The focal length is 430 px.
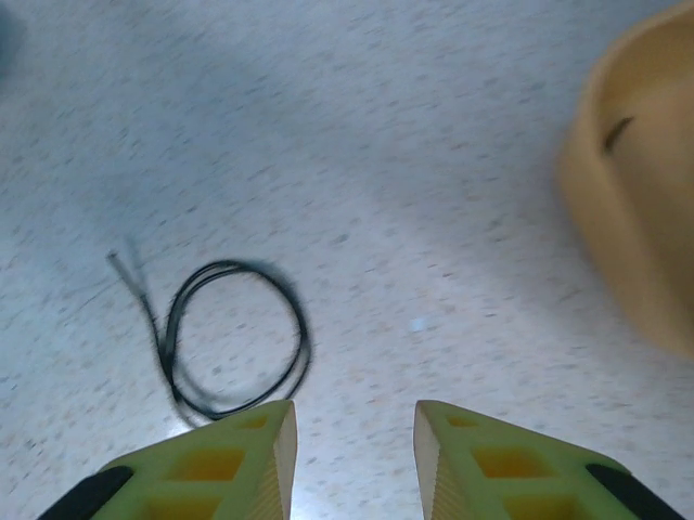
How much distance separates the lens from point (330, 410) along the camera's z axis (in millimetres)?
233

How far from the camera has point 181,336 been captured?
24.7 centimetres

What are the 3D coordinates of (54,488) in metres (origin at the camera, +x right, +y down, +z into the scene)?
(-0.171, 0.130, 0.244)

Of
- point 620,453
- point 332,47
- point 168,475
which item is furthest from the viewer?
point 332,47

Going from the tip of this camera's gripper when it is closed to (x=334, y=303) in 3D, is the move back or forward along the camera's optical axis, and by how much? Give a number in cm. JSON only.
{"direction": "forward", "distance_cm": 14.7}

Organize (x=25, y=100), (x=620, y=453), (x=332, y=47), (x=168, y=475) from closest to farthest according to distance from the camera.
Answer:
(x=168, y=475) < (x=620, y=453) < (x=332, y=47) < (x=25, y=100)

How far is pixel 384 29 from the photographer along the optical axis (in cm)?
25.6

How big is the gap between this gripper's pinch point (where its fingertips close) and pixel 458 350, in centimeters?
14.8

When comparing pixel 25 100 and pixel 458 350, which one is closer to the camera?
pixel 458 350

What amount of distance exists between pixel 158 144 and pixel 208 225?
63 millimetres

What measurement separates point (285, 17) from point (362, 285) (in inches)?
6.90

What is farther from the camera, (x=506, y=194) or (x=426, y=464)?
(x=506, y=194)

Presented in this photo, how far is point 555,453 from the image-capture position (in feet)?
0.218

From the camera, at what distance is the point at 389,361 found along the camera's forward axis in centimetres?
23.3

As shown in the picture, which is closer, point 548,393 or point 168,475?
point 168,475

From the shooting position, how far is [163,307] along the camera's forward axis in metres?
0.251

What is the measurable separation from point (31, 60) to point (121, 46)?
0.064 metres

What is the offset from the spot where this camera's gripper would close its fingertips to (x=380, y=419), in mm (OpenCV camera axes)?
(16, 50, 136)

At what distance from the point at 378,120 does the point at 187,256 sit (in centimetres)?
13.9

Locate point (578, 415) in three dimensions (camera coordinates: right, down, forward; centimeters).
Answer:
(11.9, 7.9, 21.9)

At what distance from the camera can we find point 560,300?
0.742ft

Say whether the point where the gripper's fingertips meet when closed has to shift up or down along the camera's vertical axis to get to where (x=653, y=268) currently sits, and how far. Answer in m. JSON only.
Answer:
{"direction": "up", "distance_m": 0.033}

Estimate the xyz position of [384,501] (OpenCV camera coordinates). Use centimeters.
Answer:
(1.9, 12.6, 22.4)

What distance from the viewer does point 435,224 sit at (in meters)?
0.239

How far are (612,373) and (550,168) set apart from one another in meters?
0.114

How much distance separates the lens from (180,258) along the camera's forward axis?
0.253 meters

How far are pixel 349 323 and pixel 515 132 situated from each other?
143 mm
